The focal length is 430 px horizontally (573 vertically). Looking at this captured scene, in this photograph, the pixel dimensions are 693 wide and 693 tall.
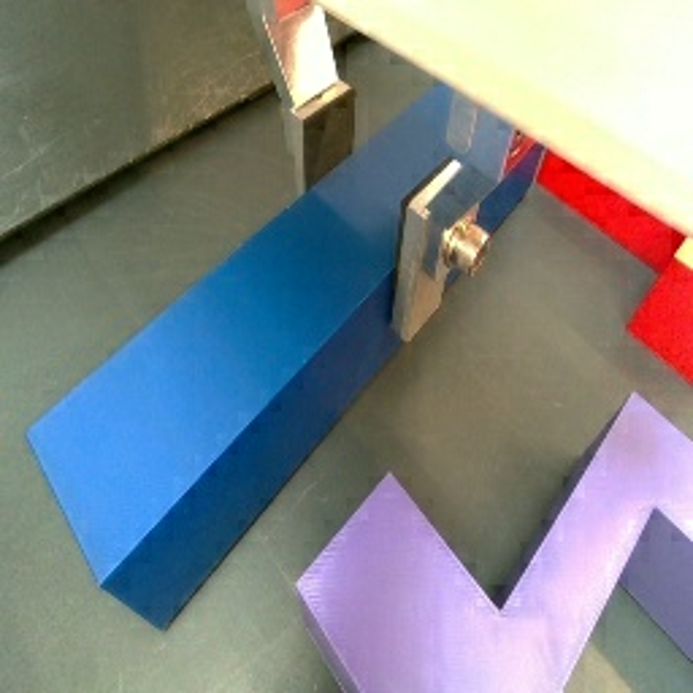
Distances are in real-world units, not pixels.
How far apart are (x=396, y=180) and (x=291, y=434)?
83 mm

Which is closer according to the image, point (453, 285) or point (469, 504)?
point (469, 504)

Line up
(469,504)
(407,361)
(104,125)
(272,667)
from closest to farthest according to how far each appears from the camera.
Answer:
(272,667) → (469,504) → (407,361) → (104,125)

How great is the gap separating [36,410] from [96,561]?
72mm

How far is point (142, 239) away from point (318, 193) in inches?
3.28

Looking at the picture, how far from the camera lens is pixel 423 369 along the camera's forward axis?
155 mm

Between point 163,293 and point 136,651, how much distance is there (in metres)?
0.098

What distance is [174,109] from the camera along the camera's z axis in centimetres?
20.2

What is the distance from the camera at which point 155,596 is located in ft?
0.380

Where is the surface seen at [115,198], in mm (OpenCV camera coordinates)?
(-104, -52, 195)

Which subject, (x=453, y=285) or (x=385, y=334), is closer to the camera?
(x=385, y=334)

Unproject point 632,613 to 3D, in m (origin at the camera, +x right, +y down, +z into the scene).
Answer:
(0.083, 0.056, 0.118)

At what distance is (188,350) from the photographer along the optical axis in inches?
4.81

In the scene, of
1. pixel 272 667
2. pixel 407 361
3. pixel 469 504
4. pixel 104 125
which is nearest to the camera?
pixel 272 667

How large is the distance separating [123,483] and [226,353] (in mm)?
37

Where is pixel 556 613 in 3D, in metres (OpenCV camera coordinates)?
(0.047, 0.042, 0.090)

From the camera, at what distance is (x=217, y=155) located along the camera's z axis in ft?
0.692

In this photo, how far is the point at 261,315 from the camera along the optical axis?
0.424ft

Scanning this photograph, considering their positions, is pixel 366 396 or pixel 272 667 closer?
pixel 272 667

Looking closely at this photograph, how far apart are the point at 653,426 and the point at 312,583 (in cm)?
9.4

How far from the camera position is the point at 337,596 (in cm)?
9.1

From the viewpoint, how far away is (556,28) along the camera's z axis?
6.0cm

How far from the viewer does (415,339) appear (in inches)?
6.32
